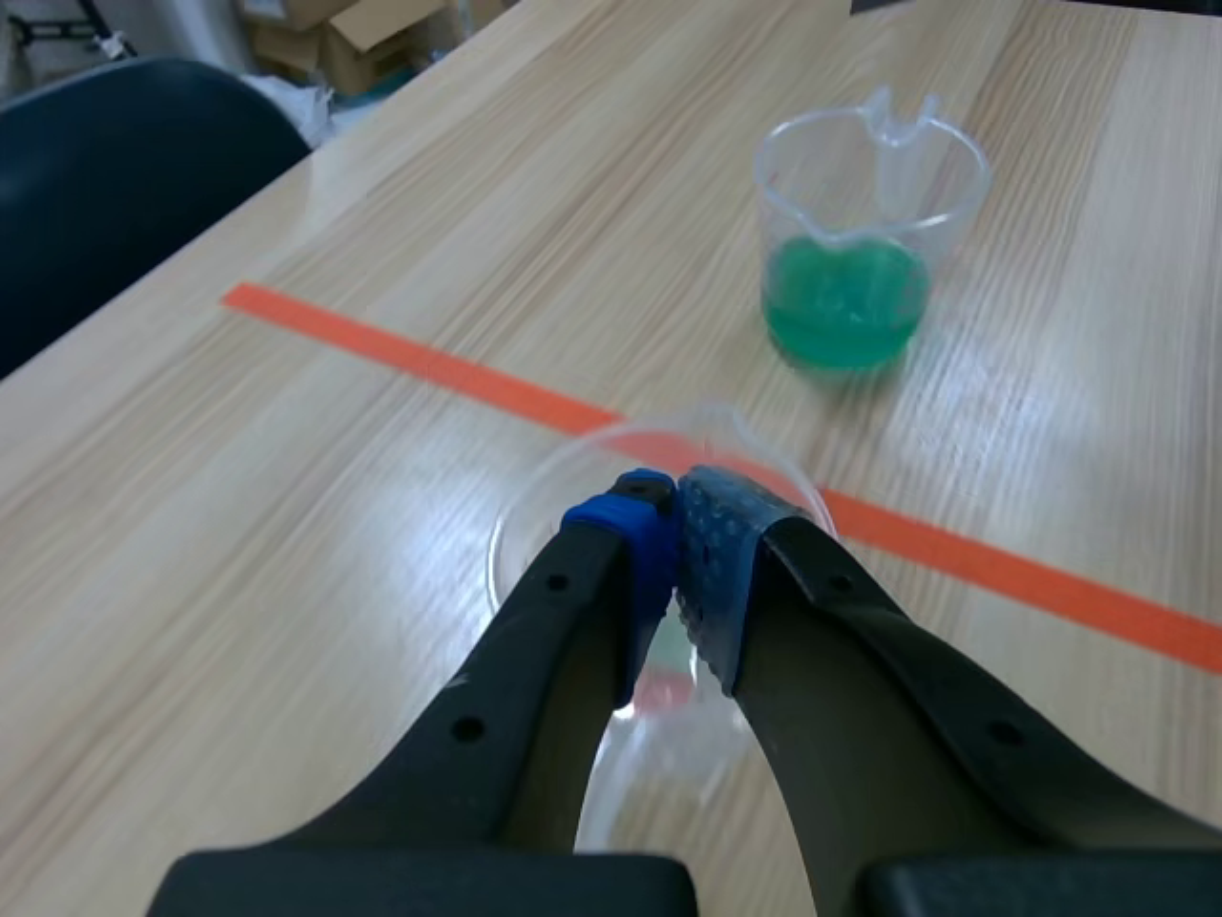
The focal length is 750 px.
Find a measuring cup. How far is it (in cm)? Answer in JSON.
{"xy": [871, 195], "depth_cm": 35.8}
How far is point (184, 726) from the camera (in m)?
0.27
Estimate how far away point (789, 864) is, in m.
0.23
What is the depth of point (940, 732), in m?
0.06
